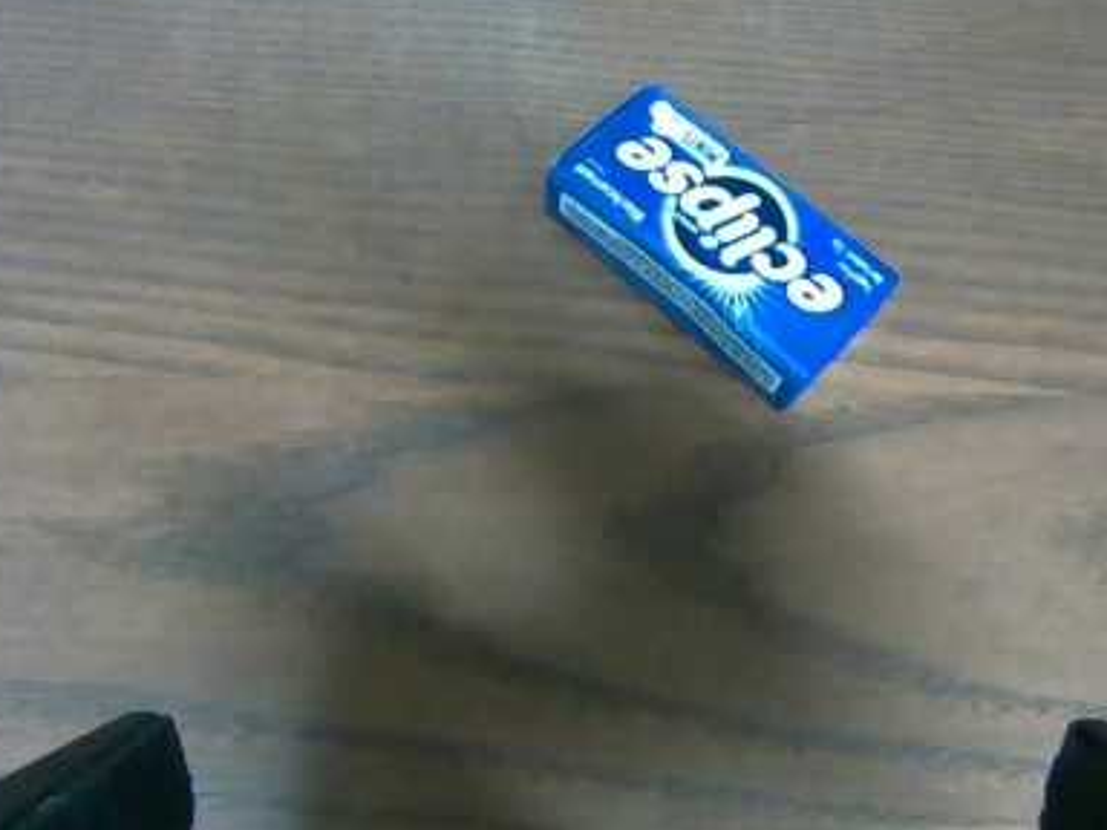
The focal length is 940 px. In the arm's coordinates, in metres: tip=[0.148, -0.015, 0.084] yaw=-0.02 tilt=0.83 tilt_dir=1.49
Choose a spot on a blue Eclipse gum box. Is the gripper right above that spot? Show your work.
Blue Eclipse gum box: at (765, 280)
Where the gripper would land: (568, 785)
Gap right in the image ≈ 0.039 m
Gap up in the image ≈ 0.104 m
Image right, in the arm's axes = (cos(yaw), sin(yaw)) = (cos(-0.02), sin(-0.02)) = (1.000, -0.020)
Image up, in the arm's axes = (-sin(yaw), cos(yaw)) = (0.020, 1.000)
Move = gap right * image right + gap up * image up = 0.039 * (1.000, -0.020) + 0.104 * (0.020, 1.000) = (0.041, 0.103) m
New position = tip + move = (0.148, -0.015) + (0.041, 0.103) = (0.189, 0.088) m
Length of the move = sqrt(0.041^2 + 0.103^2) = 0.111 m
Lined up (within 0.02 m)? 0.111 >= 0.02, so no
